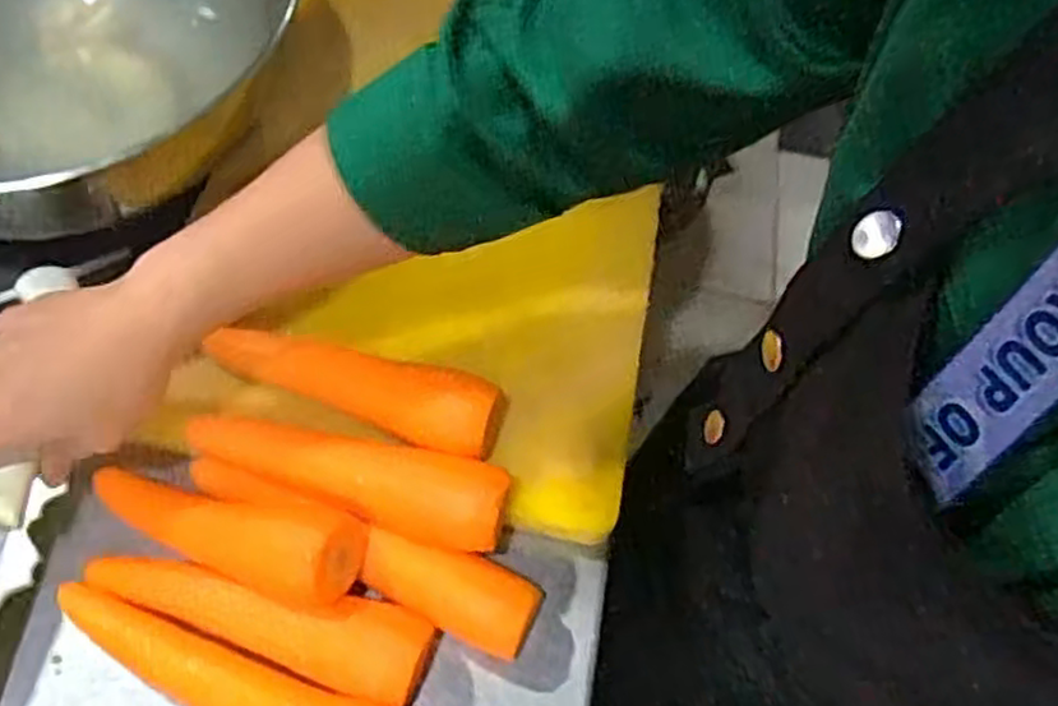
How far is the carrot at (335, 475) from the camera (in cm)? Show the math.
Edge pixels: (186, 444), (506, 515)
Actual span: about 17.0 cm
Apparent span = sqrt((506 - 186)^2 + (515 - 444)^2) = 328 px
Focal length: about 850 px
Distance = focal length * actual span / apparent span = 850 * 17.0 / 328 = 44.1 cm
